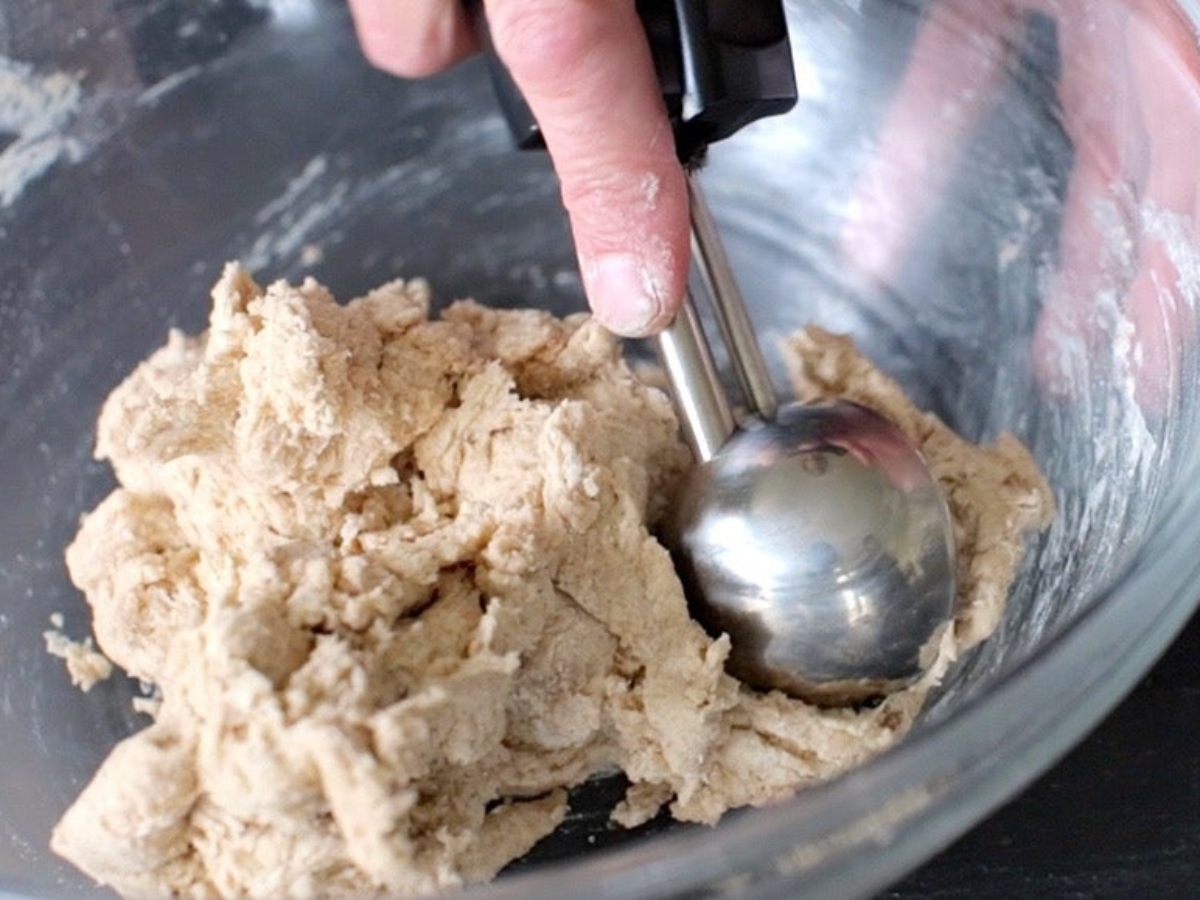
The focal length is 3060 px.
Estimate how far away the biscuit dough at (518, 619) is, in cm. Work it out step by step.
Edges: (65, 550), (1002, 619)
Physical size ~ 14.0 cm
Size in pixels = sqrt((1002 - 65)**2 + (619 - 550)**2) = 940 px
Depth = focal length * physical size / size in pixels = 3060 * 14.0 / 940 = 45.6 cm
